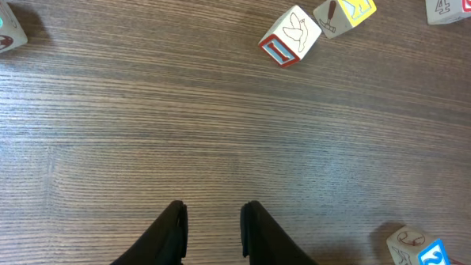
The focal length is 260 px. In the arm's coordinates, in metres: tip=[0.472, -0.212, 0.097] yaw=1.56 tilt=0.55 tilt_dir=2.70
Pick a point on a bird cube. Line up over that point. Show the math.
Bird cube: pixel (290, 39)
Spot straight below the gripper: (182, 172)
Offset right in the picture ≈ 0.073 m
Offset up in the picture ≈ 0.100 m
Picture right, in the arm's axes = (cos(yaw), sin(yaw)) = (cos(1.56), sin(1.56)) = (0.011, 1.000)
Picture up, in the arm's axes = (-sin(yaw), cos(yaw)) = (-1.000, 0.011)
Move = offset right * picture right + offset up * picture up = 0.073 * (0.011, 1.000) + 0.100 * (-1.000, 0.011) = (-0.099, 0.074) m
New position = tip + move = (0.472, -0.212) + (-0.099, 0.074) = (0.373, -0.138) m
Length of the move = sqrt((-0.099)^2 + 0.074^2) = 0.124 m
Lined up before the move (within 0.02 m)? 0.124 >= 0.02, so no
